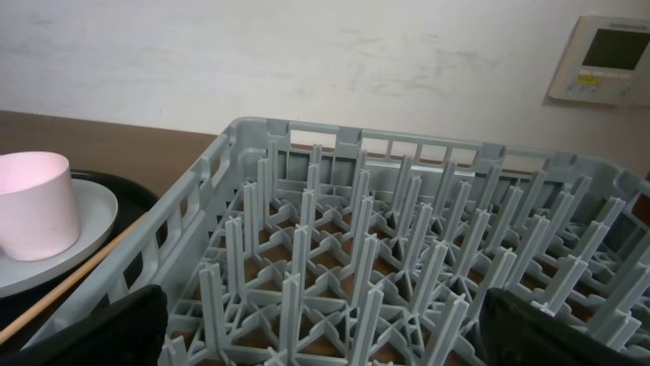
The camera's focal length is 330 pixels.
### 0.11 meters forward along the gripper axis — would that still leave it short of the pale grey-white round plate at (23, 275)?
yes

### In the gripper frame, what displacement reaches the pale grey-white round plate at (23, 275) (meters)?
0.271 left, 0.128 down and 0.160 forward

